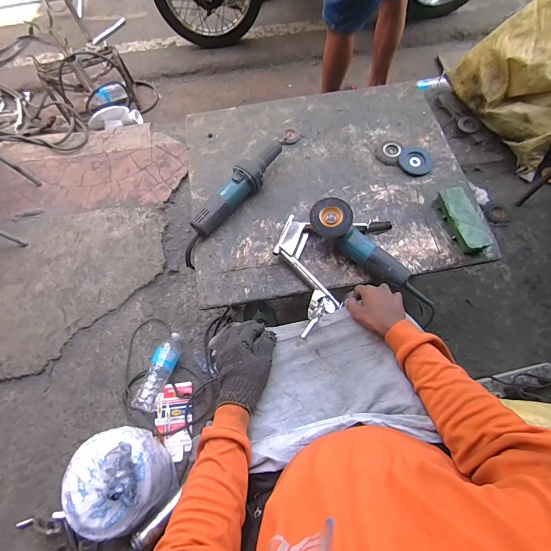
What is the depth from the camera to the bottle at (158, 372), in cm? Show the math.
Opposite edges: (177, 333), (140, 410)
True span across the view: about 28.6 cm
Span in the image = sqrt((177 - 140)^2 + (410 - 333)^2) = 85 px
Focal length: about 310 px
Distance from the camera = focal length * true span / span in the image = 310 * 28.6 / 85 = 104.3 cm
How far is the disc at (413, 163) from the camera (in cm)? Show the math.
Opposite edges: (397, 162), (433, 162)
True span across the view: about 10.2 cm
Span in the image = 433 - 397 = 36 px
Distance from the camera = focal length * true span / span in the image = 310 * 10.2 / 36 = 87.8 cm
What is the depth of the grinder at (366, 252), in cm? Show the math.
Opposite edges: (311, 208), (433, 306)
True span across the view: about 38.3 cm
Span in the image = sqrt((433 - 311)^2 + (306 - 208)^2) = 156 px
Distance from the camera = focal length * true span / span in the image = 310 * 38.3 / 156 = 76.1 cm
